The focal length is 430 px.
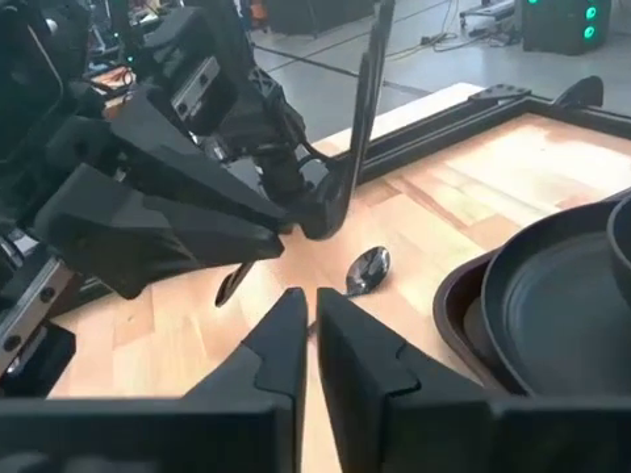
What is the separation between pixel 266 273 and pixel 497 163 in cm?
31.2

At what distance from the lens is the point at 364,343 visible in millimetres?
76

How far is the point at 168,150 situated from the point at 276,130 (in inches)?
13.94

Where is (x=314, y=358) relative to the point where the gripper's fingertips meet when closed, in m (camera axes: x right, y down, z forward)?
(-0.003, 0.084, 0.251)

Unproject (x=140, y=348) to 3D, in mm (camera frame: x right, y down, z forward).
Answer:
(-179, 114, 419)

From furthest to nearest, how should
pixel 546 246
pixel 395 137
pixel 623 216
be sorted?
pixel 395 137
pixel 546 246
pixel 623 216

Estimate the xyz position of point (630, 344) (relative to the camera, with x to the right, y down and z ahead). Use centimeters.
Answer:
(20.6, 7.2, 29.6)

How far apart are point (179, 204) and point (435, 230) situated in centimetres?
35.5

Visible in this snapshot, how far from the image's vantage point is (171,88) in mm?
212

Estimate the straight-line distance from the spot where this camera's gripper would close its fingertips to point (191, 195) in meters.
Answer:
0.073

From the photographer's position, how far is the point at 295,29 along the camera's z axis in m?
5.523

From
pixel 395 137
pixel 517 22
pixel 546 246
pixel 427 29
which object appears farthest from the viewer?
pixel 427 29

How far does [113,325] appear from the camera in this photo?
1.514ft

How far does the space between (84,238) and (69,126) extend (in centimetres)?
4.8

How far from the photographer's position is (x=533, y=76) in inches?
123.35

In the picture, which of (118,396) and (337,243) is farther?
(337,243)

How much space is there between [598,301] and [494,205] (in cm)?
16.5

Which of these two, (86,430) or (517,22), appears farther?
(517,22)

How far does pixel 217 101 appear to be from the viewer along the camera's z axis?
0.776 feet

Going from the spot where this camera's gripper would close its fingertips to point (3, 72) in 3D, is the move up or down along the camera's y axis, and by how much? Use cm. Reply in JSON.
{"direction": "up", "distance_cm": 7.7}

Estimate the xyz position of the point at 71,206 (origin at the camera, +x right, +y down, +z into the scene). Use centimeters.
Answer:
(-8.5, -1.0, 14.2)

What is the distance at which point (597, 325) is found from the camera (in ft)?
1.023

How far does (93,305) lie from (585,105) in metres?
0.671

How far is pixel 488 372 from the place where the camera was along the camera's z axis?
28.5 centimetres

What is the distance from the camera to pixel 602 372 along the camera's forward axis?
28.3 cm

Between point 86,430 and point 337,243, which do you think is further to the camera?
point 337,243

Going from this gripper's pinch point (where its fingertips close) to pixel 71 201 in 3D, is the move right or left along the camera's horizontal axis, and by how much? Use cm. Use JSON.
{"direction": "left", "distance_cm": 8.7}
